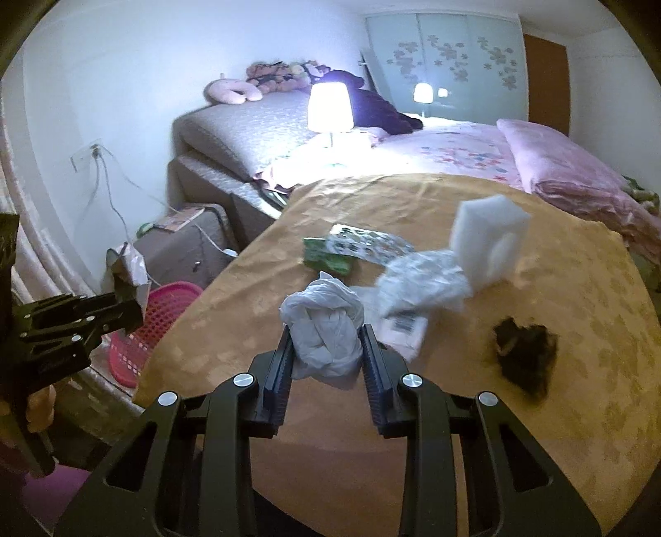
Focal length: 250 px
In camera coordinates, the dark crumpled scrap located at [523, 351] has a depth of thirteen centimetres.
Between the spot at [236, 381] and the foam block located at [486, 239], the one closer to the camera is the spot at [236, 381].
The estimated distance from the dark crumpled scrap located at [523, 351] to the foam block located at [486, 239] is nine centimetres.
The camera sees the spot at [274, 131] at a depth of one hundred thirteen centimetres.
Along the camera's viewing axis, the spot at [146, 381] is nineteen centimetres out.
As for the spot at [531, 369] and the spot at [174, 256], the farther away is the spot at [174, 256].
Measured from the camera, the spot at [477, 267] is nineteen centimetres away.
